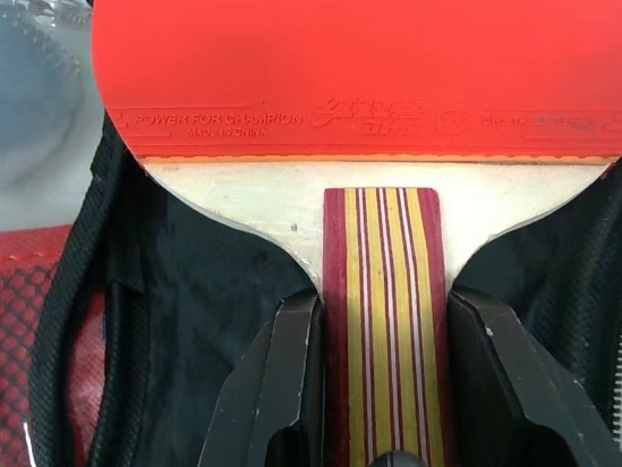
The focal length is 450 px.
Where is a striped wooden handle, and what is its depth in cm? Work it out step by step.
Location: (386, 263)
Opposite edges: (328, 356), (445, 355)
Apparent span = sqrt((445 - 328)^2 + (356 - 355)^2) = 117 px
Physical span: about 2.2 cm
Distance = focal length * physical span / apparent span = 450 * 2.2 / 117 = 8.5 cm
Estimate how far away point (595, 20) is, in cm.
10.8
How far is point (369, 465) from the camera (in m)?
0.076
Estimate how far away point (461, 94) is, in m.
0.107
